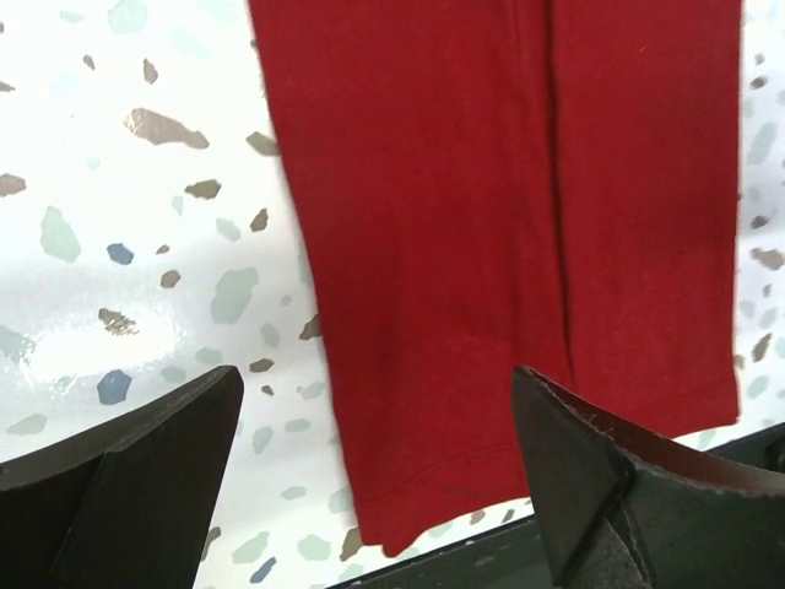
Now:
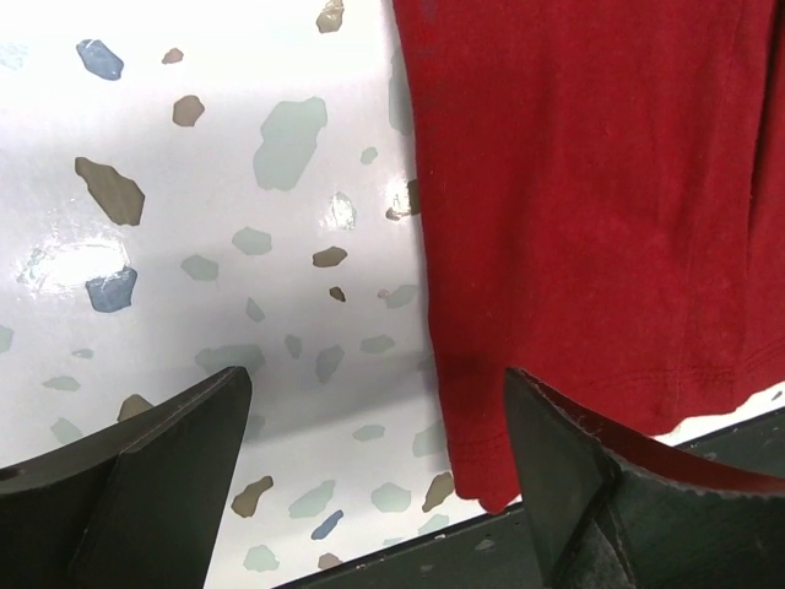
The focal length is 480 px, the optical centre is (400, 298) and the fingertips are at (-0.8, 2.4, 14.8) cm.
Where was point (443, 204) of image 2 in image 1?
[337, 328]
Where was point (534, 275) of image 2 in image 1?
[407, 375]
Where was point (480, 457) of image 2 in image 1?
[377, 511]
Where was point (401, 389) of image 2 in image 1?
[317, 458]
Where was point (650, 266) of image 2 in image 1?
[498, 367]
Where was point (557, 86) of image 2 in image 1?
[407, 254]
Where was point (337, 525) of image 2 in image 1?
[271, 571]
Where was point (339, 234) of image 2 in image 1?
[267, 350]
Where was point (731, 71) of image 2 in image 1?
[527, 240]
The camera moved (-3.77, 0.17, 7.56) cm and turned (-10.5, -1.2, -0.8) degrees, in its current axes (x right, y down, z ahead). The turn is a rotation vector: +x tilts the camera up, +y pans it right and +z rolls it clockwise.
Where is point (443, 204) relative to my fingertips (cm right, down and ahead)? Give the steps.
In image 1: (337, 328)
Lens distortion: small
Without the rotation = (337, 328) rotated by (10.5, 1.2, 0.8) degrees = (347, 239)
Disparity in x = 347 - 443 = -96 px
Pixels from centre = 347 - 400 = -53 px
Depth = (focal length * move right - pixels from centre * move ahead) / disparity = (480 * (-3.77) - (-53) * 7.56) / (-96) = (-1809.6 - (-400.68)) / (-96) = -1408.92 / (-96) = 14.7 cm
Right of the camera = (x - centre x) * depth / focal length = (443 - 400) * 14.7 / 480 = 1.3 cm
Down from the camera = (y - centre y) * depth / focal length = (204 - 298) * 14.7 / 480 = -2.9 cm
Offset = (right, down, depth) - fingertips = (1.3, -2.9, 14.7) - (-0.8, 2.4, 14.8) = (2.1, -5.3, -0.1) cm
If I closed now, would that point be between the fingertips? no
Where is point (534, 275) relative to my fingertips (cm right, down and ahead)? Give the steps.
In image 1: (407, 375)
Lens distortion: small
Without the rotation = (407, 375) rotated by (10.5, 1.2, 0.8) degrees = (416, 287)
Disparity in x = 416 - 534 = -118 px
Pixels from centre = 416 - 400 = 16 px
Depth = (focal length * move right - pixels from centre * move ahead) / disparity = (480 * (-3.77) - 16 * 7.56) / (-118) = (-1809.6 - 120.96) / (-118) = -1930.56 / (-118) = 16.4 cm
Right of the camera = (x - centre x) * depth / focal length = (534 - 400) * 16.4 / 480 = 4.6 cm
Down from the camera = (y - centre y) * depth / focal length = (275 - 298) * 16.4 / 480 = -0.8 cm
Offset = (right, down, depth) - fingertips = (4.6, -0.8, 16.4) - (-0.8, 2.4, 14.8) = (5.4, -3.2, 1.6) cm
If I closed now, would that point be between the fingertips? no
